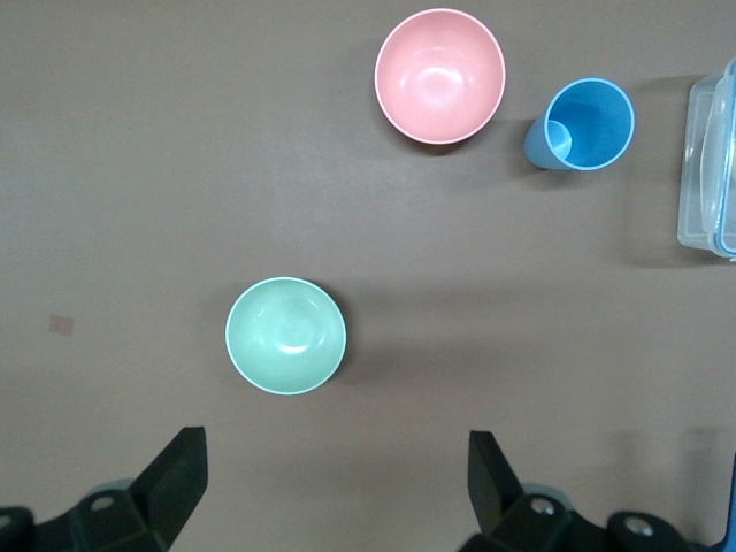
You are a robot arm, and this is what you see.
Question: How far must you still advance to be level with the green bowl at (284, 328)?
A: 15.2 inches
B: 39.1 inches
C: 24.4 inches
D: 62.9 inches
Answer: A: 15.2 inches

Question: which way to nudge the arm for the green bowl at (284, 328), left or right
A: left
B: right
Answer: A: left

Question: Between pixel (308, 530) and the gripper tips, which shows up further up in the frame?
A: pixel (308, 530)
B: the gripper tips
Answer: B: the gripper tips

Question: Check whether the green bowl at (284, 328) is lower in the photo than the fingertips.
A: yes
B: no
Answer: B: no

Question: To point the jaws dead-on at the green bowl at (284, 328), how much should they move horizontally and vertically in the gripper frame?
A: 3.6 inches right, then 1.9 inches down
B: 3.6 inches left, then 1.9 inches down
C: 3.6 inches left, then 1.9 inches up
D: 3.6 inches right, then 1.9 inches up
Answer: B: 3.6 inches left, then 1.9 inches down

